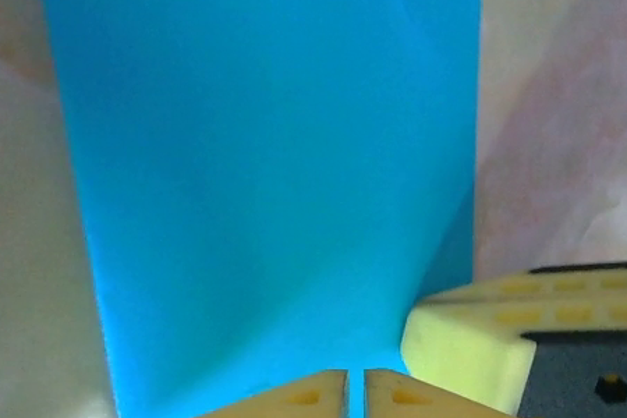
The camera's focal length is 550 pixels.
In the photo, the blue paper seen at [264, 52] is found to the left of the gripper.
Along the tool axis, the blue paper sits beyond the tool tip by three centimetres.
